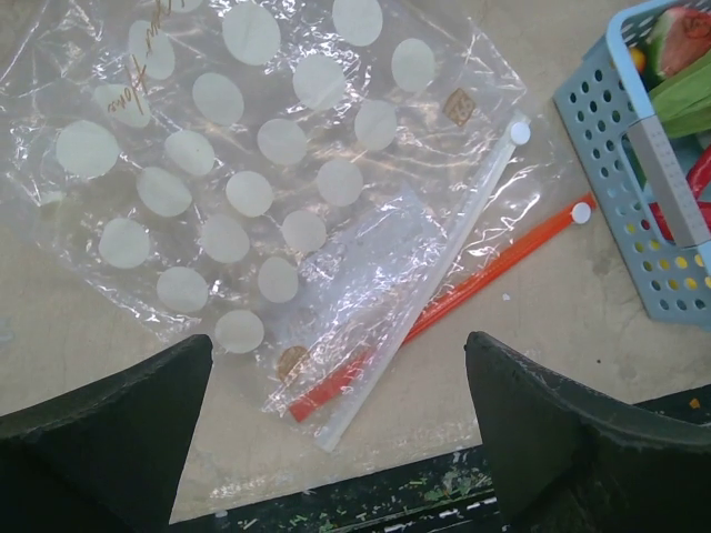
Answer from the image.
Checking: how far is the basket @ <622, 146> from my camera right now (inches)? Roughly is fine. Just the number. 11
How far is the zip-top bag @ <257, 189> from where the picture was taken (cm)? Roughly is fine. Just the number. 27
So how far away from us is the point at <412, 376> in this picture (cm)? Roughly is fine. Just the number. 30
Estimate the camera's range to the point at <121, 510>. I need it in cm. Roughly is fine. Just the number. 9
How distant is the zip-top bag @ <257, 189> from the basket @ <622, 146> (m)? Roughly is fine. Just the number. 0.24
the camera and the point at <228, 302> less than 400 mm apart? Yep
